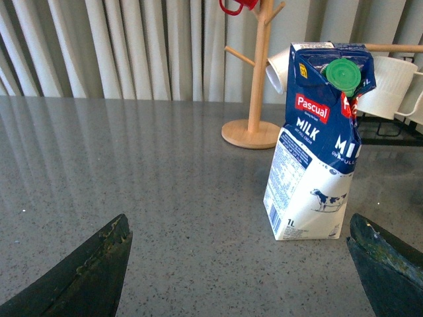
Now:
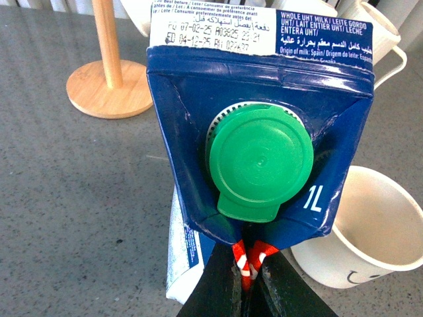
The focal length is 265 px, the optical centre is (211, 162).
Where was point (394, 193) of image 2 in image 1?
out of view
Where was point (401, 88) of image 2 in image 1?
out of view
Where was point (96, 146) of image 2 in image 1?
[253, 162]
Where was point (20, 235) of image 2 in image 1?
[226, 202]
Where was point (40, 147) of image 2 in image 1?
[217, 162]
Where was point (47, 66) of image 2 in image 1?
[202, 125]
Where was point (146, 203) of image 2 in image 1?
hidden
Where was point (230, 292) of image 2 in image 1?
on the gripper
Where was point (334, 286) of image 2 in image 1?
out of view
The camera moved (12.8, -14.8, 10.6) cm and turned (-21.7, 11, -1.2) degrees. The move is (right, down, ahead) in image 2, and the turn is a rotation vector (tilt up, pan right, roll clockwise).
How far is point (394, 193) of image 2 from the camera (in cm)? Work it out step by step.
Same point in image 1: out of view, so can't triangulate
Depth by eye ≈ 24.3 cm
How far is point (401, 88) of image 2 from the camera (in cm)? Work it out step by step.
Same point in image 1: out of view, so can't triangulate
Depth by eye ≈ 54.5 cm
